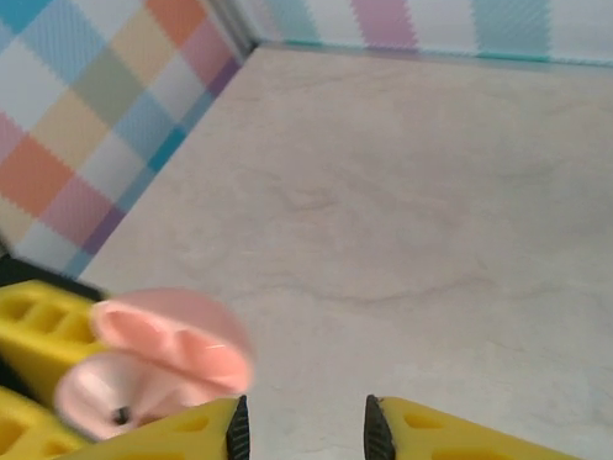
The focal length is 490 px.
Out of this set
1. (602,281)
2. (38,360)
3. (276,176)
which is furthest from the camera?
(276,176)

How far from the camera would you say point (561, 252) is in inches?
17.40

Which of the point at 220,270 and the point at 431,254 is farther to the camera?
the point at 220,270

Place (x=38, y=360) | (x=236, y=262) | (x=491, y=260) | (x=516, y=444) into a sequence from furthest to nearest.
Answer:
(x=236, y=262)
(x=491, y=260)
(x=38, y=360)
(x=516, y=444)

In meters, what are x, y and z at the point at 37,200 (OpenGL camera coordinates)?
(-0.388, 0.043, -0.689)

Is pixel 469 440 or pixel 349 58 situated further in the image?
pixel 349 58

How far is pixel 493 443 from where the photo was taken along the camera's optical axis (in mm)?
69

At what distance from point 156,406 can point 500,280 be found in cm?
39.7

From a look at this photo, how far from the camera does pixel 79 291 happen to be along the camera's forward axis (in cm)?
15.3

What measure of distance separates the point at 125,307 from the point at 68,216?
0.69 meters

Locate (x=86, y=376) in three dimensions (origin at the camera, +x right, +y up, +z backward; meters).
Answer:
(-0.057, -0.038, -0.124)

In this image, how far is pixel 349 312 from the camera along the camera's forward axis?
495 mm

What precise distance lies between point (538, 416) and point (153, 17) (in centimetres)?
73.7

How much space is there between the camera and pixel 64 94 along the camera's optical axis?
0.68 m

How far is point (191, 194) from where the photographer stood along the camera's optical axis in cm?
70.0

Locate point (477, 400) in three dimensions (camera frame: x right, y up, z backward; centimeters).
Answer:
(14.3, -14.2, -40.3)

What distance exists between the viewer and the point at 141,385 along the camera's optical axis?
0.399 ft

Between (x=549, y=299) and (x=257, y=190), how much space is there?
37.5cm

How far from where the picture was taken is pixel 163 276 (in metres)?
0.63

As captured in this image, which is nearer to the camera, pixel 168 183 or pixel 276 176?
pixel 276 176

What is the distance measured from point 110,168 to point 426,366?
22.70 inches

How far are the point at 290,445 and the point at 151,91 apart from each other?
0.59 metres

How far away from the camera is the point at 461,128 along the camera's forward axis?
56.6 centimetres
